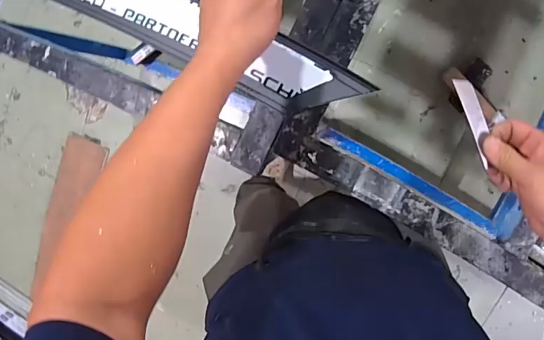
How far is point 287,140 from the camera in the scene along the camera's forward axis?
0.55m

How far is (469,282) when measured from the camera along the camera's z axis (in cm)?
134.1

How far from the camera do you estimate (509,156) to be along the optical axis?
37.9 centimetres

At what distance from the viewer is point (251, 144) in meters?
0.56

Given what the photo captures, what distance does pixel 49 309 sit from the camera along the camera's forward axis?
26.8 cm

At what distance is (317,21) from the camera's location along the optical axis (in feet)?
1.74

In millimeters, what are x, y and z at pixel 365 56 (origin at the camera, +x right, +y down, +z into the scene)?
(295, -360, 1299)

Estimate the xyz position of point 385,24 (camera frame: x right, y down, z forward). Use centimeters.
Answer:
(36.2, -46.6, 128.4)

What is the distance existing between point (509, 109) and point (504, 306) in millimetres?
688

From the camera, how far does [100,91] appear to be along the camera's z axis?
59.1cm

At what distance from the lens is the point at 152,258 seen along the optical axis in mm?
312

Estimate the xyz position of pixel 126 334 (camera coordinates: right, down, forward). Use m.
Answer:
(-0.108, 0.122, 0.292)

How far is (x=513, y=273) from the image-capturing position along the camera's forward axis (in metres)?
0.52

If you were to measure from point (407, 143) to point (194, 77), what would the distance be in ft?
3.62
